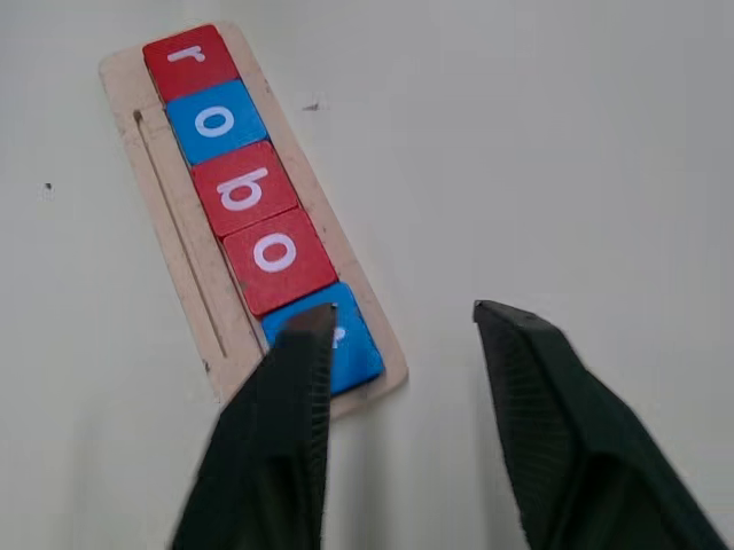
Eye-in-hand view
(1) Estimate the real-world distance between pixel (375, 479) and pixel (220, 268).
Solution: around 0.092 m
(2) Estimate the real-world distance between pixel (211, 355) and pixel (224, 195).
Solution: around 0.059 m
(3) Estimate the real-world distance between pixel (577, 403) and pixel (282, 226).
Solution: around 0.122 m
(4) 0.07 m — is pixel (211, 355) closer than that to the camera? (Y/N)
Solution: N
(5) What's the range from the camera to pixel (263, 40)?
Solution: around 0.218 m
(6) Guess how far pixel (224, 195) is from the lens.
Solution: around 0.169 m
